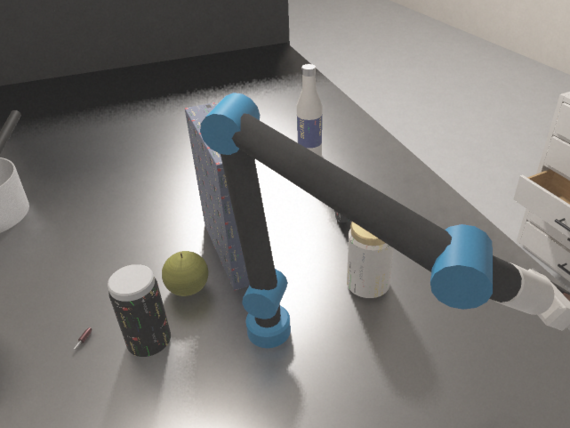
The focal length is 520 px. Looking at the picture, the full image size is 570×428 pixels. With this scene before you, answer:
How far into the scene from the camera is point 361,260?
84.3 cm

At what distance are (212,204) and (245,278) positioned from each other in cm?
14.3

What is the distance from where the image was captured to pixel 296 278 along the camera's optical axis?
0.94 metres

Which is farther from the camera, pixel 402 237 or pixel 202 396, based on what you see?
pixel 202 396

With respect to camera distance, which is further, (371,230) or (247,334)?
(247,334)

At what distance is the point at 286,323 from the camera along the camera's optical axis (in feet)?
2.68

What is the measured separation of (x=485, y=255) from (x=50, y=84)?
1624 millimetres

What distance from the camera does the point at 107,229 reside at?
108.5 cm

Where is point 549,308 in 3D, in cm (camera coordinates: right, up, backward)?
(28.1, -10.0, -53.6)

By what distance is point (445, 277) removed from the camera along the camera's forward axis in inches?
17.77

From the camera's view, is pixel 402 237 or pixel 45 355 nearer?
pixel 402 237

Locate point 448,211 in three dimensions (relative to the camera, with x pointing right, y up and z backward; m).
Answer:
(0.349, 0.005, -1.084)

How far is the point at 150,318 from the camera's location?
0.78 m

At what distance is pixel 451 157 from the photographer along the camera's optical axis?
2.61 metres

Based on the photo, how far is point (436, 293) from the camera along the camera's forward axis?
0.47 m

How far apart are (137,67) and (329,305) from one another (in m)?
1.27

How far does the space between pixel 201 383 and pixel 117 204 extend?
0.53 m
